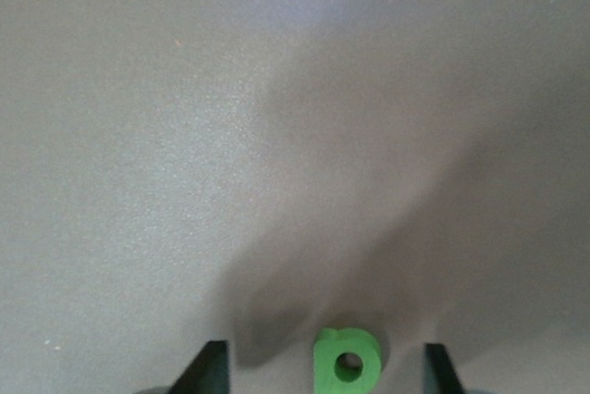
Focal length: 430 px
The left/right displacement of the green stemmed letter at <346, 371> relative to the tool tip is 0.7 centimetres right.
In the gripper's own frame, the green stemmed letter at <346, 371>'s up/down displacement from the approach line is 0.2 centimetres down.
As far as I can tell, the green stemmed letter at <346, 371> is 16.0 centimetres from the camera.
